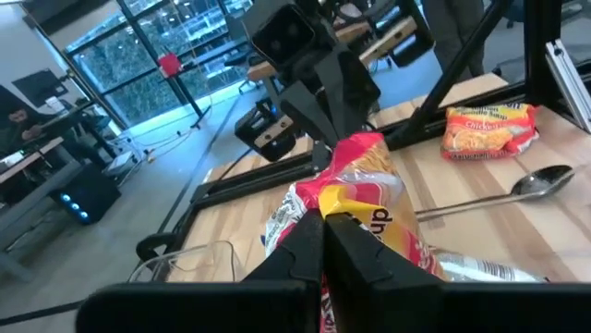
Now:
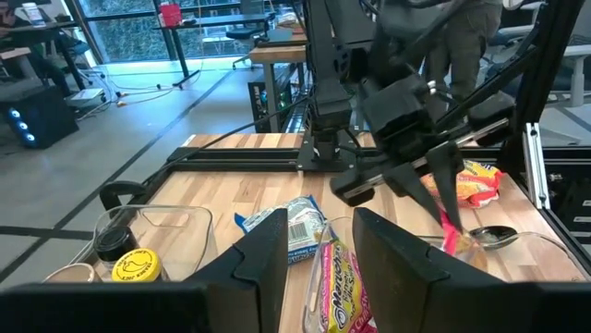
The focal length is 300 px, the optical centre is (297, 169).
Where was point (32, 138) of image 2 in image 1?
[85, 214]
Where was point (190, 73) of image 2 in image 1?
[203, 111]
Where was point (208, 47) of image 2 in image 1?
[214, 82]
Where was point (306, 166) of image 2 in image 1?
[322, 167]
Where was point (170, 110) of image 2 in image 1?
[194, 151]
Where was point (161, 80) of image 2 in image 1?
[179, 126]
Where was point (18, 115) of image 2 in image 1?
[68, 198]
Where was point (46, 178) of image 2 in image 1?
[106, 246]
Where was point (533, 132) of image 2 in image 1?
[557, 51]
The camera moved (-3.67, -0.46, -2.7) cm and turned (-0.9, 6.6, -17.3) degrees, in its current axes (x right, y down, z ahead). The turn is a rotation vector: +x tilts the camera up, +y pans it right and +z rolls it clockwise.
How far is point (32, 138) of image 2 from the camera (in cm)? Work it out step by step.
Match in image 1: (85, 214)
Lens distortion: small
Corrected for the turn = (85, 214) rotated by (0.9, -6.6, 17.3) degrees = (25, 137)
Shift in x = 25 - 32 = -7 px, too small to triangulate
Depth ≈ 289.2 cm
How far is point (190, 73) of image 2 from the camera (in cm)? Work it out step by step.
Match in image 1: (203, 111)
Lens distortion: small
Corrected for the turn = (203, 111) rotated by (0.9, -6.6, 17.3) degrees = (187, 72)
Shift in x = 187 - 190 = -3 px, too small to triangulate
Depth ≈ 469.5 cm
